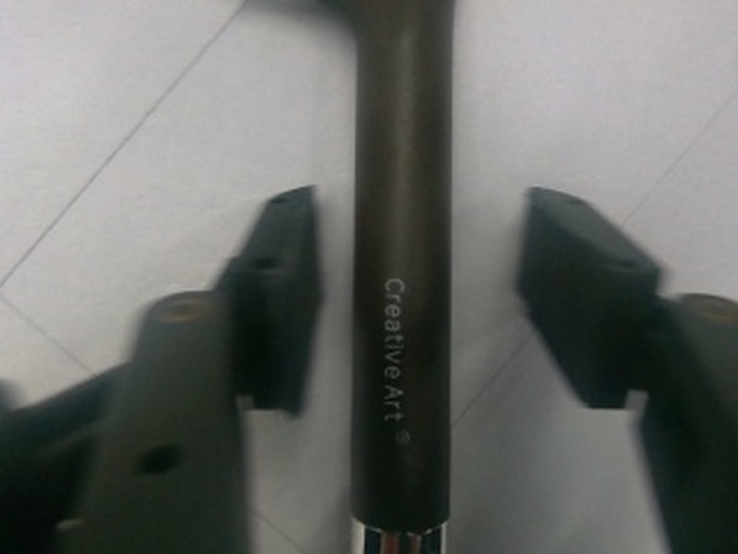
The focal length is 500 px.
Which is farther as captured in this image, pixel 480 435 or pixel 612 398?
pixel 480 435

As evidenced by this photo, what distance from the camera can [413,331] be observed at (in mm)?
82

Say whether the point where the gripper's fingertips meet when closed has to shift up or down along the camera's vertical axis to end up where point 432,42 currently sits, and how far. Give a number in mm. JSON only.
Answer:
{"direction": "up", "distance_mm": 36}

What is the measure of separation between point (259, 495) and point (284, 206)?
0.06 meters

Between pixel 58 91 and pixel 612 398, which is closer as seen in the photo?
pixel 612 398

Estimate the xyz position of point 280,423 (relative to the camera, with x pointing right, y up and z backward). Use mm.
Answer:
(-19, -32, -109)

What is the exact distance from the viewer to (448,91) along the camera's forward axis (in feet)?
0.29

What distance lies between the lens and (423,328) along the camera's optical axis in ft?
0.27

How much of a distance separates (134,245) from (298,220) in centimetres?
4.4

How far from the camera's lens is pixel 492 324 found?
0.11m

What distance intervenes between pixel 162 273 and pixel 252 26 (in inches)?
2.21

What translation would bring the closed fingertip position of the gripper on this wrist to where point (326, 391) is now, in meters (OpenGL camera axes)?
(-0.018, -0.029, -0.001)

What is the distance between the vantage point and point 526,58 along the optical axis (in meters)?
0.11

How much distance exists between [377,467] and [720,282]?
0.09 m

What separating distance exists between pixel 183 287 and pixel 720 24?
0.427ft

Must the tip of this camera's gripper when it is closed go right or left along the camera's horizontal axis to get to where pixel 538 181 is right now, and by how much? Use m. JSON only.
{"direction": "right", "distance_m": 0.027}

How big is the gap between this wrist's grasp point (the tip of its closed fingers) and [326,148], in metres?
0.03

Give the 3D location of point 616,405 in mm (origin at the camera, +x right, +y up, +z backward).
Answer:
(39, -20, -76)

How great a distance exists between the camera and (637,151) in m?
0.11

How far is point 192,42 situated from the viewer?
0.355ft

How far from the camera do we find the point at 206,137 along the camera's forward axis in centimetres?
10.8

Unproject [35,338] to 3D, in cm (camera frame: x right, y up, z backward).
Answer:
(-7.1, -1.3, -11.0)

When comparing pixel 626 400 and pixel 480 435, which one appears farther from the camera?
pixel 480 435

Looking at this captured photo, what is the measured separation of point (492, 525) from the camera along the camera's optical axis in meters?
0.11

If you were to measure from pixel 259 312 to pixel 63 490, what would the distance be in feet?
0.10
